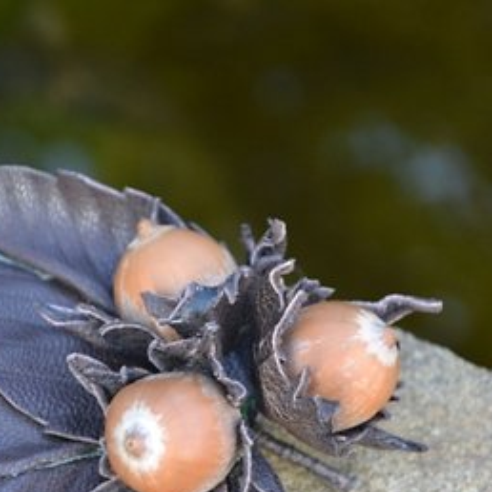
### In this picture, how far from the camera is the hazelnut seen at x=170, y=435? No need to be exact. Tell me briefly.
Approximately 304 mm.

